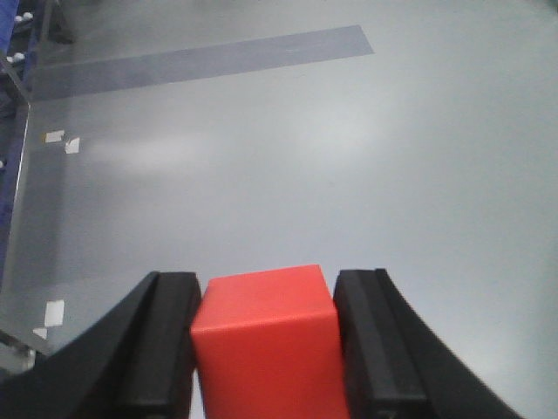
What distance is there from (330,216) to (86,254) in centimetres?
73.1

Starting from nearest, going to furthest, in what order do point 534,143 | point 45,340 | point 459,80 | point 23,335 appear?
point 23,335 < point 45,340 < point 534,143 < point 459,80

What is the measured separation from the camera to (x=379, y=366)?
94mm

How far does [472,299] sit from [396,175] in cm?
43.5

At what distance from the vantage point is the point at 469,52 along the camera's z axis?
1.71 m

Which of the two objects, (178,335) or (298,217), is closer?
(178,335)

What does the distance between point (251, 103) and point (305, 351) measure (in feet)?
5.01

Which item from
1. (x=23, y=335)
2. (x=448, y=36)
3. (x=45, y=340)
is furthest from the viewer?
(x=448, y=36)

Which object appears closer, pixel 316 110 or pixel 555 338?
pixel 555 338

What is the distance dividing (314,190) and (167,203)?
1.525 ft

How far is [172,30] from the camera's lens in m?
1.84

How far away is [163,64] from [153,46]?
0.12m

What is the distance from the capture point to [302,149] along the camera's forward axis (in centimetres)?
145.9

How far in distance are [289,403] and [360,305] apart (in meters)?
0.03

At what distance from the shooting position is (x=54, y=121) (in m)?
1.56

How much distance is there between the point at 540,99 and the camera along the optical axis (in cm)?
155.9

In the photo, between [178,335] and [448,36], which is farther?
[448,36]

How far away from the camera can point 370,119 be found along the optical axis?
60.09 inches

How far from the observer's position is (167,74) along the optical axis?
168.2cm

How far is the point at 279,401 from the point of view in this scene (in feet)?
0.35

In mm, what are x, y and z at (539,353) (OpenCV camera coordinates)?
(677, 405, 1087)

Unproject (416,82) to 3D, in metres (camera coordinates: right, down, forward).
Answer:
(0.550, -0.409, 1.622)

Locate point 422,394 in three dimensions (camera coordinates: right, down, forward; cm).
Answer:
(3.0, 4.0, 8.6)
